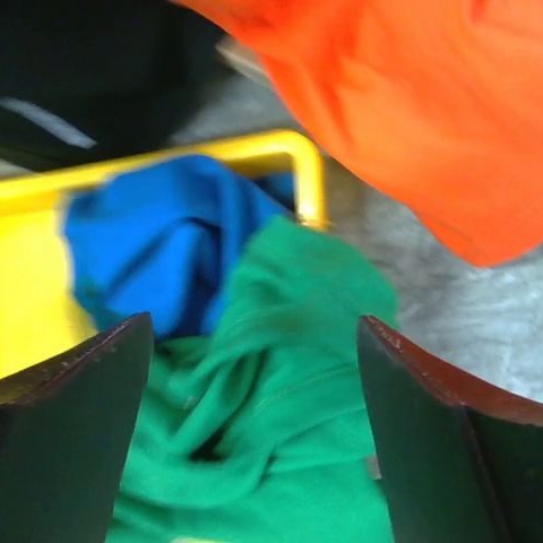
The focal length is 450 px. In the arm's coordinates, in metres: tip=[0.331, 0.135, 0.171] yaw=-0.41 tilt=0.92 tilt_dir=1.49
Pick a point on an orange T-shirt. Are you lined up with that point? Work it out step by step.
Orange T-shirt: pixel (474, 110)
Where the gripper would land if lowered straight down: (295, 310)
Error right in the picture ≈ 0.071 m
Error up in the picture ≈ 0.100 m
Picture right, in the arm's axes = (cos(yaw), sin(yaw)) = (cos(-0.41), sin(-0.41)) = (0.917, -0.399)
Picture up, in the arm's axes = (-sin(yaw), cos(yaw)) = (0.399, 0.917)
Move = error right × picture right + error up × picture up = 0.071 × (0.917, -0.399) + 0.100 × (0.399, 0.917) = (0.105, 0.063) m
Target = tip + move = (0.331, 0.135) + (0.105, 0.063) = (0.436, 0.198) m
Length of the move = √(0.105² + 0.063²) = 0.122 m
Lined up (within 0.02 m)? 0.122 ≥ 0.02, so no
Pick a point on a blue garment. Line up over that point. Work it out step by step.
Blue garment: pixel (157, 238)
Where the gripper would land if lowered straight down: (295, 310)
Error right in the picture ≈ -0.089 m
Error up in the picture ≈ 0.032 m
Picture right, in the arm's axes = (cos(yaw), sin(yaw)) = (cos(-0.41), sin(-0.41)) = (0.917, -0.399)
Picture up, in the arm's axes = (-sin(yaw), cos(yaw)) = (0.399, 0.917)
Move = error right × picture right + error up × picture up = -0.089 × (0.917, -0.399) + 0.032 × (0.399, 0.917) = (-0.069, 0.065) m
Target = tip + move = (0.331, 0.135) + (-0.069, 0.065) = (0.262, 0.200) m
Length of the move = √((-0.069)² + 0.065²) = 0.095 m
Lined up already (within 0.02 m)? 0.095 ≥ 0.02, so no
